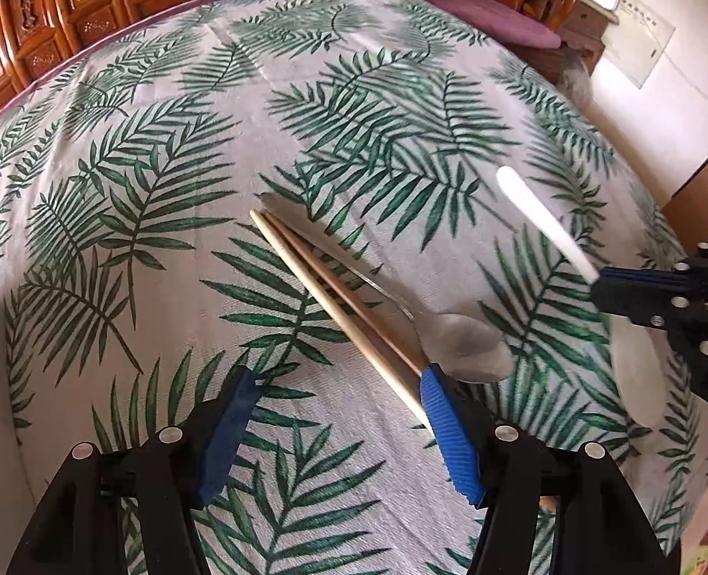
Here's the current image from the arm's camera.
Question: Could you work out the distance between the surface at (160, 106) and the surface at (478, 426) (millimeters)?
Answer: 283 mm

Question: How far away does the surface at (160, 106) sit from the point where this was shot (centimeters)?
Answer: 19.1 cm

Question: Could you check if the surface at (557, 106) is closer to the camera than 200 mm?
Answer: no

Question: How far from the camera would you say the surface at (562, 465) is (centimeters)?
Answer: 6.6 cm

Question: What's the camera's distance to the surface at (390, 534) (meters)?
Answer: 0.103 m

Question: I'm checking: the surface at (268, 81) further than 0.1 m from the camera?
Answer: yes

